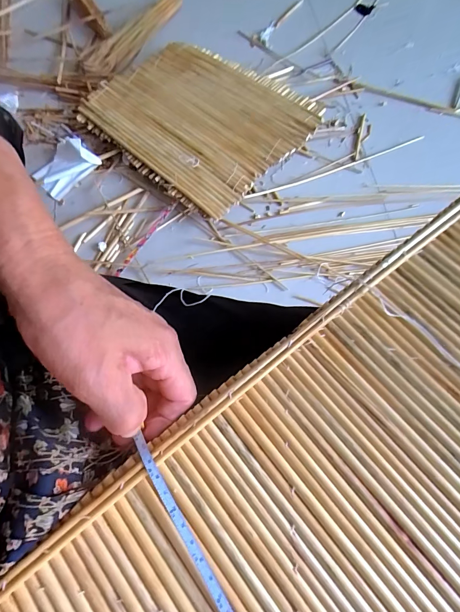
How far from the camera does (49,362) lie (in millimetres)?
161

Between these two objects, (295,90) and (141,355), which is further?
(295,90)

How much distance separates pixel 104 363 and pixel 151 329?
0.114ft

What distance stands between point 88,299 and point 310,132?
80.5 cm

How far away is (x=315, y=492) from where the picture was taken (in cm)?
20.6

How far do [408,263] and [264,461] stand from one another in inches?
7.25

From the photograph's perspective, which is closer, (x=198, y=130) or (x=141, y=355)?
(x=141, y=355)

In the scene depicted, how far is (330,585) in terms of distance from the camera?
7.47 inches

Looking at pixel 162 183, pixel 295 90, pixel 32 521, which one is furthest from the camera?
pixel 295 90

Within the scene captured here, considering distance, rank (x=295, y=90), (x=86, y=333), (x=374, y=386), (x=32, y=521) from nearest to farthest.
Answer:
(x=86, y=333) → (x=32, y=521) → (x=374, y=386) → (x=295, y=90)

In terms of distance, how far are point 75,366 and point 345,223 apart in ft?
2.416

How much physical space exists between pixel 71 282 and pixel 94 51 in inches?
37.96

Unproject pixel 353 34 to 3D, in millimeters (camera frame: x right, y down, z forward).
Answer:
(356, -784, 967)

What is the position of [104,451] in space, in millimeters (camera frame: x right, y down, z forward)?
(-87, 100, 232)

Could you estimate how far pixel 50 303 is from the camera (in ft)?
0.534

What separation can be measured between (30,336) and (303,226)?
0.701 meters

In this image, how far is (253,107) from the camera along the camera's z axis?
2.682 ft

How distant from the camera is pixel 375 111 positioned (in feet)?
2.896

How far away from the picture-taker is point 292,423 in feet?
0.727

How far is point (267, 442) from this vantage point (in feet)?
0.716

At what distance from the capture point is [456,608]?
0.601 feet

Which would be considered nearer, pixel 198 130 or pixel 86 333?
pixel 86 333

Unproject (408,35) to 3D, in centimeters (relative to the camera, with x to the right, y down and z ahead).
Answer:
(51.2, -77.6, 96.1)
